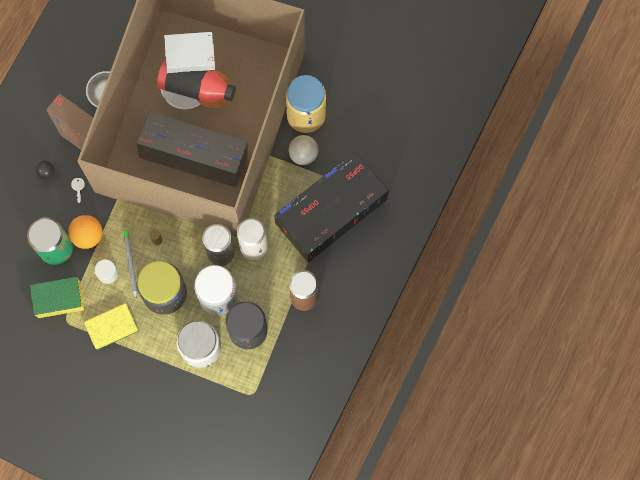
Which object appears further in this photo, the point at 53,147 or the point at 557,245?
the point at 557,245

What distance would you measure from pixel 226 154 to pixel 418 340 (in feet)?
3.53

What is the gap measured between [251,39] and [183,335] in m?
0.63

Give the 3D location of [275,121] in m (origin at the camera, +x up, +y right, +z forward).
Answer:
(0.225, -0.085, 2.797)

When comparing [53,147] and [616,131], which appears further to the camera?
[616,131]

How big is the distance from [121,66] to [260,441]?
746 millimetres

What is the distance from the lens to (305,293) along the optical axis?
2.68 meters

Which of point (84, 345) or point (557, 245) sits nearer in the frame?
point (84, 345)

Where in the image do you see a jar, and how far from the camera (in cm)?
(306, 103), 275.3 cm

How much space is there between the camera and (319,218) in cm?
277.2

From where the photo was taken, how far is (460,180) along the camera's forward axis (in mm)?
3788

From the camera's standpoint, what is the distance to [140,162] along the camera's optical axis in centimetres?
286.7

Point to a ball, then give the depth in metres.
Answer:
(45, 170), 2.832 metres

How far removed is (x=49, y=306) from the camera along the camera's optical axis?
2765 millimetres

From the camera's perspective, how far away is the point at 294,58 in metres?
2.79

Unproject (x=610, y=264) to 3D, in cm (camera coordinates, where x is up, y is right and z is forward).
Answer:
(-6.2, 73.9, 374.0)

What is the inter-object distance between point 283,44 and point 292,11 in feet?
0.63

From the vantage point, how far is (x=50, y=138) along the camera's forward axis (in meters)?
2.88

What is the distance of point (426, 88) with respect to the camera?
2.91 m
